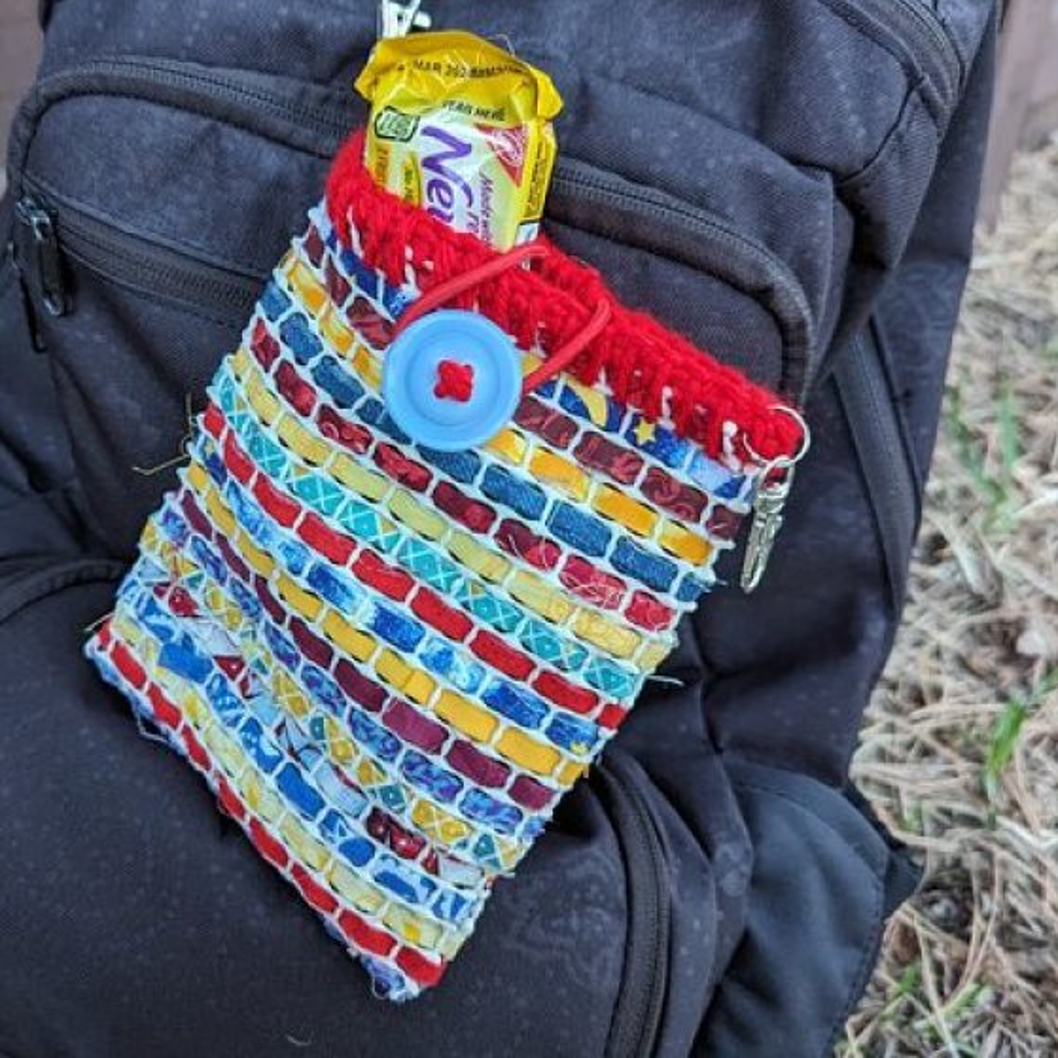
[request] What's the colorful woven pouch at pixel (423, 570)'s width?
[1] 13.3 centimeters
[2] 8.6 centimeters
[3] 20.5 centimeters
[reply] 1
[request] Do you know how wide the wrapped snack in pouch at pixel (462, 131) is?
[1] 2.5 centimeters
[2] 4.9 centimeters
[3] 9.5 centimeters
[4] 1.3 centimeters
[reply] 2
[request] What's your best estimate of how long the metal clip at pixel (771, 510) is?
[1] 10.1 centimeters
[2] 44.6 centimeters
[3] 21.3 centimeters
[4] 4.8 centimeters
[reply] 4
[request] check: width of the red elastic cord loop < 6 centimeters?
[1] Yes
[2] No
[reply] 1
[request] What's the length of the vector from the colorful woven pouch at pixel (423, 570) to the red elastic cord loop at pixel (494, 271)?
[1] 14.2 centimeters
[2] 4.6 centimeters
[3] 8.1 centimeters
[reply] 3
[request] Tell me how far it is between the silver carabiner at pixel (409, 8) and the wrapped snack in pouch at pixel (462, 131).
[1] 3.7 centimeters
[2] 6.0 centimeters
[reply] 2
